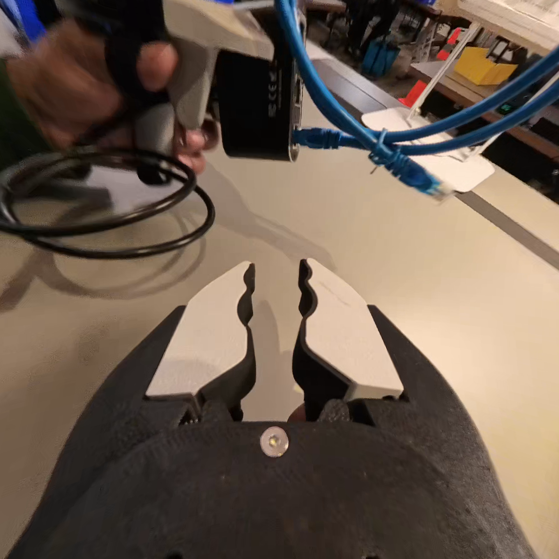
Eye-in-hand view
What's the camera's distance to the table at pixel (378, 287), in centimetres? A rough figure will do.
24 cm or so.
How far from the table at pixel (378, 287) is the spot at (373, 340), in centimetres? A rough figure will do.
Just about 18 cm.
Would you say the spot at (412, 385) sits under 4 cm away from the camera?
no
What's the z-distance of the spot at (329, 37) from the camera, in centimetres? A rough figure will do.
Roughly 350 cm from the viewpoint.
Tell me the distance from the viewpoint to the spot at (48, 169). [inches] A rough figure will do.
The camera is 6 in from the spot at (48, 169).
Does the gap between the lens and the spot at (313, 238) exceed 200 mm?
yes
